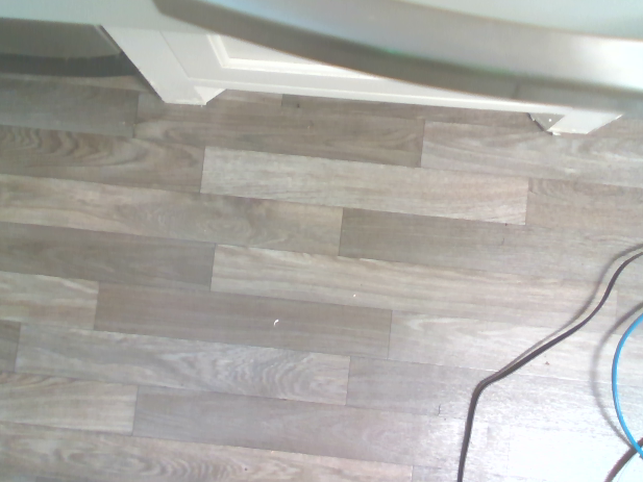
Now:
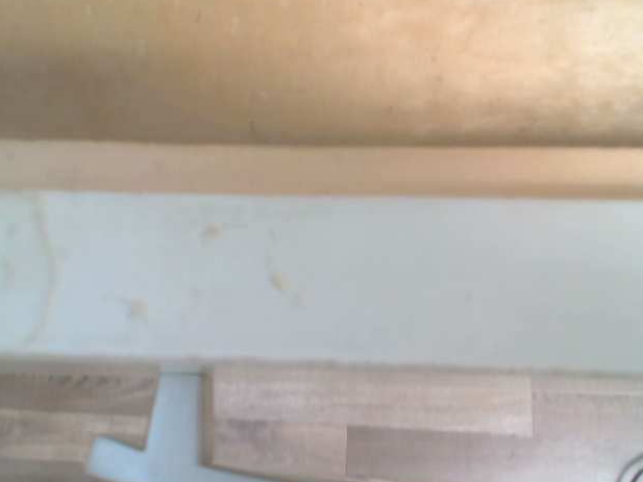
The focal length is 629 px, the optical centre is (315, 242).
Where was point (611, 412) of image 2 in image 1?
[605, 206]
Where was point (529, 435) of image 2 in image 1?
[522, 224]
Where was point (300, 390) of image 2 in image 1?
[298, 172]
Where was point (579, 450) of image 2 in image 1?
[570, 240]
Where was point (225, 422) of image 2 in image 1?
[221, 197]
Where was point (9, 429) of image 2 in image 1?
out of view
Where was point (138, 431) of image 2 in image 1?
[131, 201]
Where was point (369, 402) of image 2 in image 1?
[366, 186]
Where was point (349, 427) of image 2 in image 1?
[345, 209]
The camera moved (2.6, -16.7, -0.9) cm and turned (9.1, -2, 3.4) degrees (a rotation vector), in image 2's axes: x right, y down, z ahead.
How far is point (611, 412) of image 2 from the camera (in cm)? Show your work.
Same point in image 1: (605, 206)
Lens distortion: small
Corrected for the turn = (605, 206) rotated by (-9.1, 2, -3.4) degrees = (633, 288)
Parallax in y = 288 − 412 = -124 px
Pixels from centre = 288 − 242 = 46 px
Depth = (focal length × move down − pixels from centre × move ahead) ÷ parallax = (629 × (-16.7) − 46 × (-0.9)) ÷ (-124) = (-10504.3 − (-41.4)) ÷ (-124) = -10462.9 ÷ (-124) = 84.4 cm
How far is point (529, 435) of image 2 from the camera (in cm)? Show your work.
Same point in image 1: (522, 224)
Lens distortion: small
Corrected for the turn = (522, 224) rotated by (-9.1, 2, -3.4) degrees = (550, 312)
Parallax in y = 312 − 435 = -123 px
Pixels from centre = 312 − 242 = 70 px
Depth = (focal length × move down − pixels from centre × move ahead) ÷ parallax = (629 × (-16.7) − 70 × (-0.9)) ÷ (-123) = (-10504.3 − (-63)) ÷ (-123) = -10441.3 ÷ (-123) = 84.9 cm
